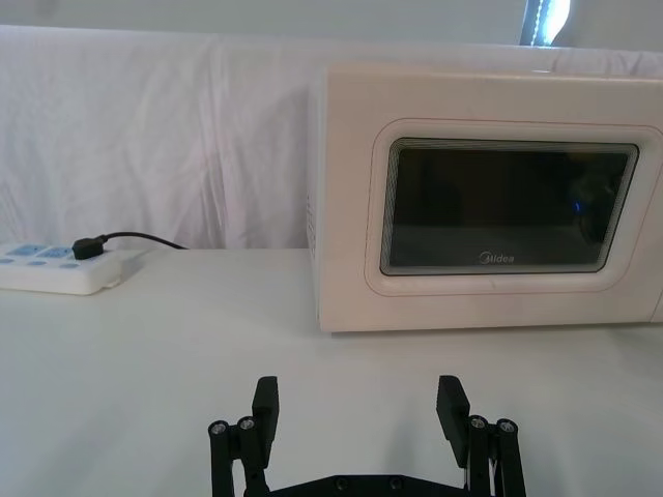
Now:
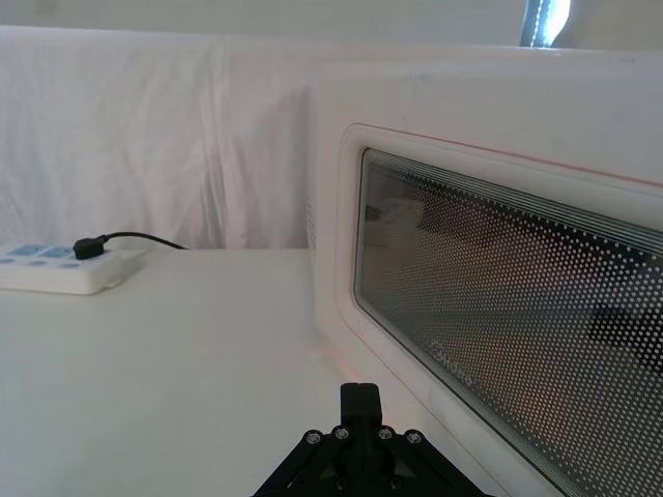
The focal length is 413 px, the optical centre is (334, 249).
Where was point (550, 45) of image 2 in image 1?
[550, 43]
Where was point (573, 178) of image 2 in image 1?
moved
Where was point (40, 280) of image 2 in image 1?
[40, 280]
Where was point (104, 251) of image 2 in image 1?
[103, 251]
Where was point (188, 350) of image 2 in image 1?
[188, 350]
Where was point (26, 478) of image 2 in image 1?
[26, 480]
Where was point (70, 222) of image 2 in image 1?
[70, 222]
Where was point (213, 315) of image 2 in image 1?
[214, 315]
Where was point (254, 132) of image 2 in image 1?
[253, 131]
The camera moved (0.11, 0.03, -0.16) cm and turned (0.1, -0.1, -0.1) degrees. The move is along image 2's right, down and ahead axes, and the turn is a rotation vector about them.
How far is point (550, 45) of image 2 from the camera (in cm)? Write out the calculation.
In image 1: (550, 43)
Lens distortion: small
With the camera's turn undone = (550, 43) rotated by (-0.1, 0.1, 0.1) degrees = (551, 44)
Parallax in x = 551 - 550 = 1 px, too small to triangulate
Depth ≈ 85.4 cm
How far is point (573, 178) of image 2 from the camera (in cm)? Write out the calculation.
In image 1: it moved, so can't triangulate
Depth ≈ 15.3 cm
